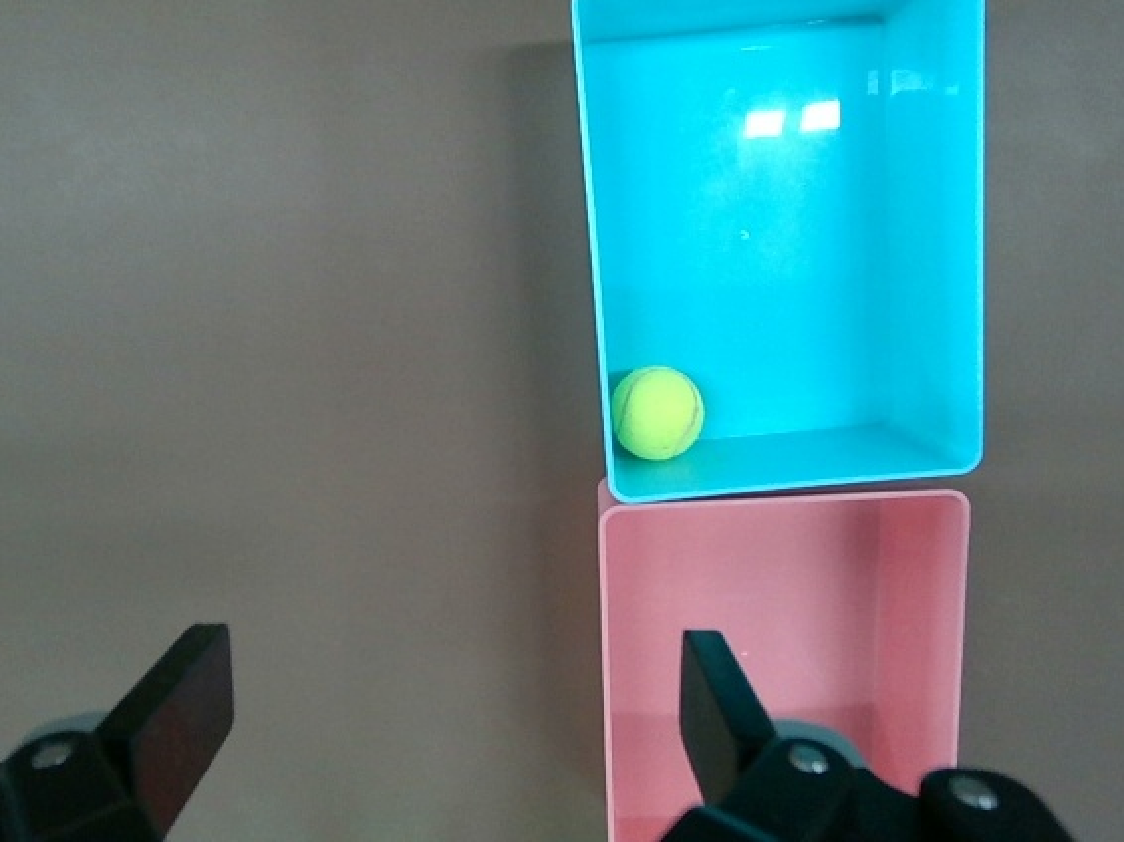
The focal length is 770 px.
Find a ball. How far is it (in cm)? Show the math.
Location: (658, 414)
Endpoints: (658, 366), (658, 461)
Size in pixels = 461 - 366 = 95 px
True size ≈ 6.7 cm
Depth = focal length · true size / size in pixels = 770 · 6.7 / 95 = 54.3 cm
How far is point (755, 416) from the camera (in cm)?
58.6
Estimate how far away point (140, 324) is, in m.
0.58
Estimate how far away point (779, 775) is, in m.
0.10
